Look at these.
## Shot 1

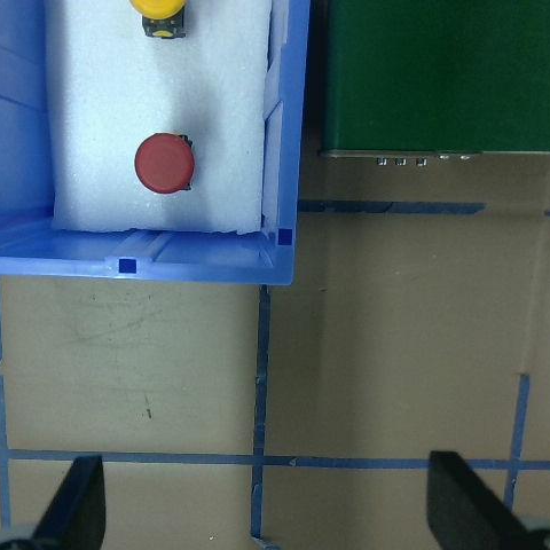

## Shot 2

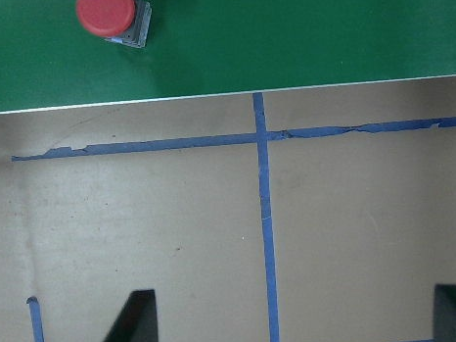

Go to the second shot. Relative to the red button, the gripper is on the right.
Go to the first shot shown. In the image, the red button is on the left.
